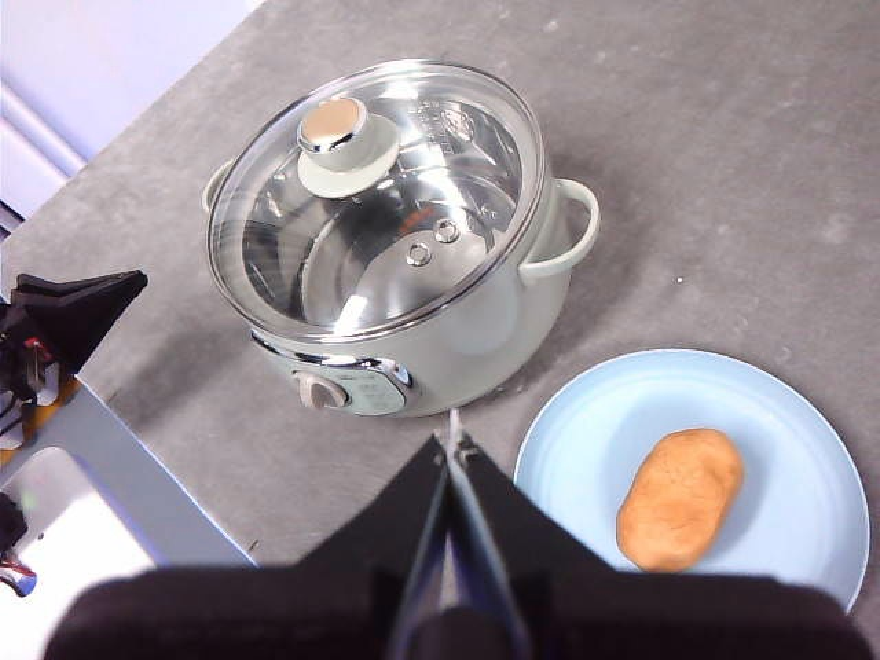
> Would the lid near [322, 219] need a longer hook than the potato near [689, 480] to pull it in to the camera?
yes
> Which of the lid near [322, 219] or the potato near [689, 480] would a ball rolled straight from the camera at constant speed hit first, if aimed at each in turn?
the potato
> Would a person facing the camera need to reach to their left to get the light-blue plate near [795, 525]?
yes
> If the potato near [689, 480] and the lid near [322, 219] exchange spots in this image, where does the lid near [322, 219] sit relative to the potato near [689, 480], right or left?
right
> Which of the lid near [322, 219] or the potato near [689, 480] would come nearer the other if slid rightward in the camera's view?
the lid
